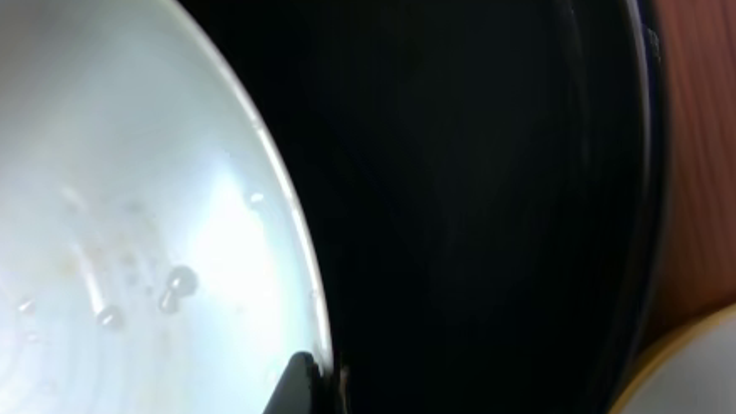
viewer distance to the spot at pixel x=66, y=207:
13 centimeters
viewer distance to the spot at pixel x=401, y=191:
18 centimeters
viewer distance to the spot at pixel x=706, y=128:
21 centimeters
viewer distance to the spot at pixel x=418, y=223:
18 centimeters
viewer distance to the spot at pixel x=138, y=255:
13 centimeters
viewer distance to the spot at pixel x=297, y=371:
9 centimeters
